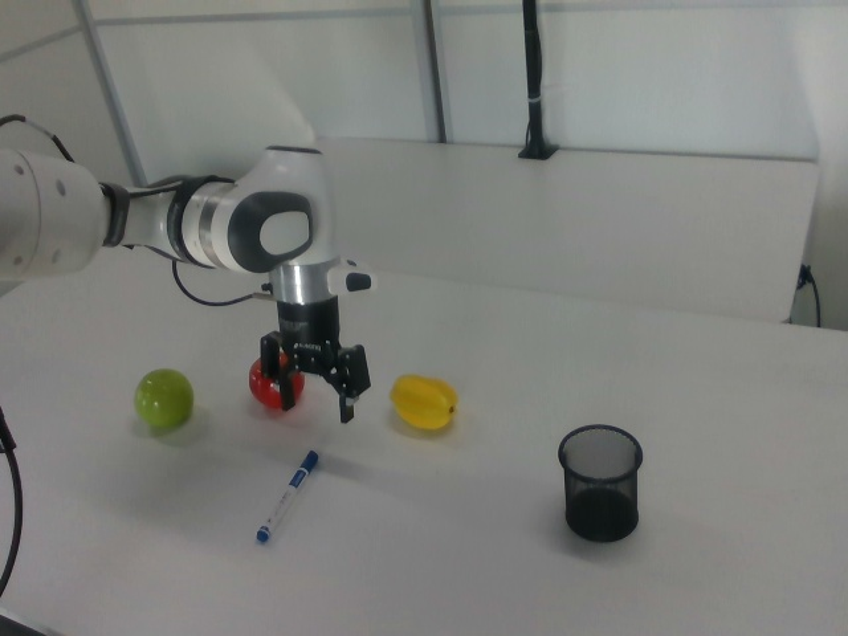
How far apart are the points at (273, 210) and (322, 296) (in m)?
0.142
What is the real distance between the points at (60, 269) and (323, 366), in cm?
38.1
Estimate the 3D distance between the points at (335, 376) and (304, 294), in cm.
11.9
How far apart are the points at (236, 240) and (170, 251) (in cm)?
11.2
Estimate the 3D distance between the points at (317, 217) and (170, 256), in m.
0.176
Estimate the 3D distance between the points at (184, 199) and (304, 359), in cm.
25.2
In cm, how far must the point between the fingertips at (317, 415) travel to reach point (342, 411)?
5.2
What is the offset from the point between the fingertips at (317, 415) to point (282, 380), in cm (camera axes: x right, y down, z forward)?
-4.3, -4.6, -0.9
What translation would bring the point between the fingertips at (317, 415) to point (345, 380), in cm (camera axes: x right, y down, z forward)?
3.9, -4.7, -3.0
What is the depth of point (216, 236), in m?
0.844
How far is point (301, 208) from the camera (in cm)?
88.1
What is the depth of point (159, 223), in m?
0.885
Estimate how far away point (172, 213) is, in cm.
88.1
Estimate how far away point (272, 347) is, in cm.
103.8
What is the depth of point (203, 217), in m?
0.854
